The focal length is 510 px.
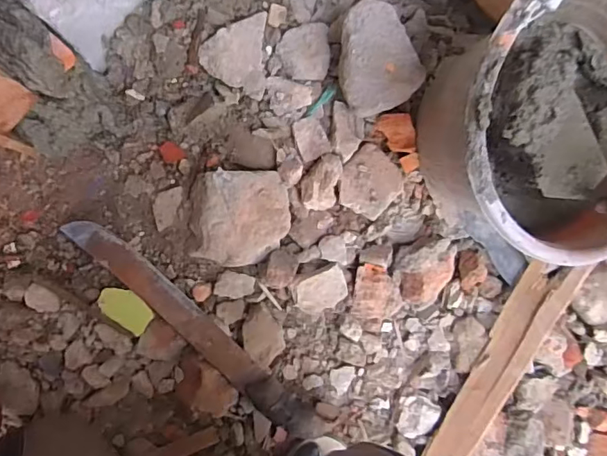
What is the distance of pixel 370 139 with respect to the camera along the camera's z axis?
0.62 metres

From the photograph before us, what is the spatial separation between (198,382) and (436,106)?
1.350ft

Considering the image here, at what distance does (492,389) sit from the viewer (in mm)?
645

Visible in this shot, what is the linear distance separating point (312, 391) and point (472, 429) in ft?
0.69

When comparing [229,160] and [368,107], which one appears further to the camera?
[229,160]

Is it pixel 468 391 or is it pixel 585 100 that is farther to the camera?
pixel 468 391

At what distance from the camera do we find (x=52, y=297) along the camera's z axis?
0.57m

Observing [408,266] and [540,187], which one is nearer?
[540,187]

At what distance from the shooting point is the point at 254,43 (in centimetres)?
56.4

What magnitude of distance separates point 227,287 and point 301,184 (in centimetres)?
14.9

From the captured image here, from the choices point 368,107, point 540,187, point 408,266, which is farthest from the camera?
point 408,266

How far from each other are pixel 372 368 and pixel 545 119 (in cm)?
35.6

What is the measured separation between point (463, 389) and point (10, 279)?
57.7 centimetres

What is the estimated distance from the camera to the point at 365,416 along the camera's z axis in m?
0.64

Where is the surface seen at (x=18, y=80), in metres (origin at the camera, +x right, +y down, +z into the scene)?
(-0.247, -0.127, 0.436)

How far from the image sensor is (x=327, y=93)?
1.963 ft

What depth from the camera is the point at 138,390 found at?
0.58 meters

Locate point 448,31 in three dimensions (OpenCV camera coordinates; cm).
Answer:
(17.7, -24.0, 64.3)

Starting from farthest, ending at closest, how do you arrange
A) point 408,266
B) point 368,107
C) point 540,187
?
1. point 408,266
2. point 368,107
3. point 540,187

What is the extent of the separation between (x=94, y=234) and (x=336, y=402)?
359 millimetres

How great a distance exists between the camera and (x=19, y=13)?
1.410 ft

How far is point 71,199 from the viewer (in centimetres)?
59.7

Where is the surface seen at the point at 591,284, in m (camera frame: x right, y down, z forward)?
(0.382, 0.077, 0.684)
